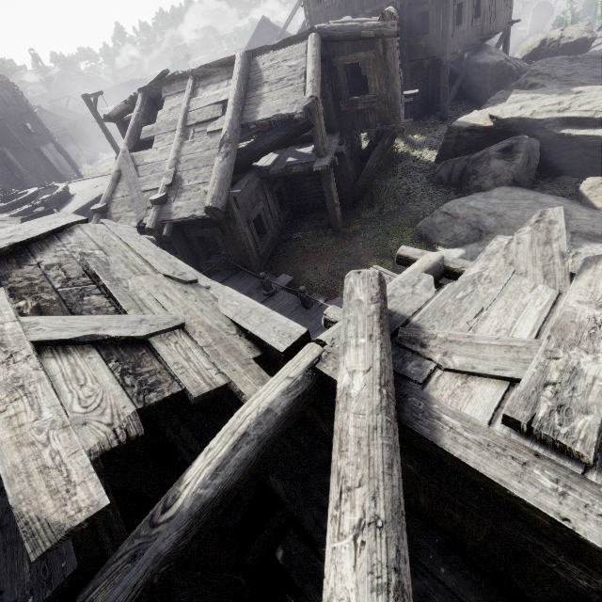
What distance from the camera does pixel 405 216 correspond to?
1107 centimetres

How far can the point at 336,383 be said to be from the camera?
2.65m

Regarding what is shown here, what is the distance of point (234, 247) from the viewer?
981 centimetres

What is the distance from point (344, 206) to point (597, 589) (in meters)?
12.4

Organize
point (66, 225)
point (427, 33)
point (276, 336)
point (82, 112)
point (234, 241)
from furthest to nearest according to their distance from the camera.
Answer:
point (82, 112) > point (427, 33) > point (234, 241) > point (66, 225) > point (276, 336)

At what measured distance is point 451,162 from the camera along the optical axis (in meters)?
11.8

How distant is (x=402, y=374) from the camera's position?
8.16 feet

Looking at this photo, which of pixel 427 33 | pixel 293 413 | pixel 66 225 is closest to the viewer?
pixel 293 413

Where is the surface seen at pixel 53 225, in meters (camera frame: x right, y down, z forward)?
(-3.64, -1.11, 4.42)

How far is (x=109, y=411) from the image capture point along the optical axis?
2225 mm

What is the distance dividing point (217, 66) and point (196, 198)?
5.40 meters

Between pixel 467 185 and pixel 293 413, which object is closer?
pixel 293 413

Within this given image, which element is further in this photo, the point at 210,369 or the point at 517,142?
the point at 517,142

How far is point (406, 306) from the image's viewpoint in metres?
3.24

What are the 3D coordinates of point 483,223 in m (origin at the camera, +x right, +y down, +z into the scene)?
(5.14, -2.19, 8.49)

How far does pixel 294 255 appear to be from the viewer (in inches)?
432

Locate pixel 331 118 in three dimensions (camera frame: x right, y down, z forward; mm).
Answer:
(1087, -6472, 10703)

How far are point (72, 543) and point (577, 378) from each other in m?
3.82

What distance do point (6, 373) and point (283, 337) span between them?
7.22ft

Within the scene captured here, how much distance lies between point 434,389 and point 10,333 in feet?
11.4

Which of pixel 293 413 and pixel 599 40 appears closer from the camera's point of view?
pixel 293 413

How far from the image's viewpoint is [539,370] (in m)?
2.25

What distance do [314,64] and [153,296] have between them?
8.92m
